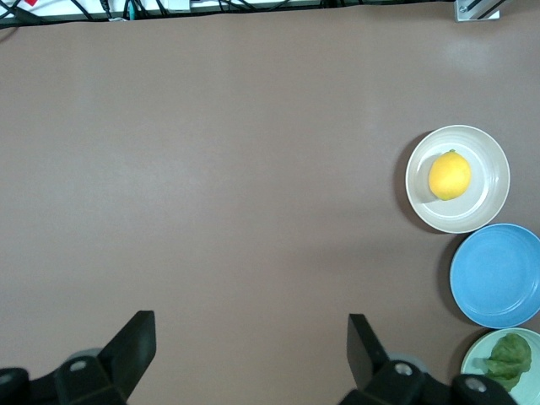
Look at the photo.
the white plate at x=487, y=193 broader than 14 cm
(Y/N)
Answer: Y.
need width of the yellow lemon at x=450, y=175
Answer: 7.5 cm.
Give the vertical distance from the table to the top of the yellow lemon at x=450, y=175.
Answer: 7.0 cm.
